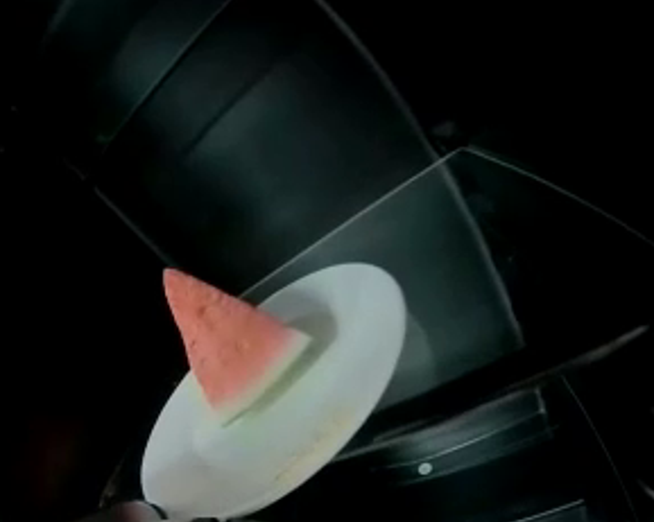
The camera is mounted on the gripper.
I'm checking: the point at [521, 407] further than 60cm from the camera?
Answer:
No.
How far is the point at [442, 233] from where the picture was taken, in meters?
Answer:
About 0.316m.
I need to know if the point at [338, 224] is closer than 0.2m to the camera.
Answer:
No.
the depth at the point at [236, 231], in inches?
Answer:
About 12.4in.
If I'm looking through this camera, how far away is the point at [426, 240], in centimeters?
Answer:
About 31.8cm.
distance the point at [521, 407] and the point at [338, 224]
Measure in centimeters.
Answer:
About 35.7cm.
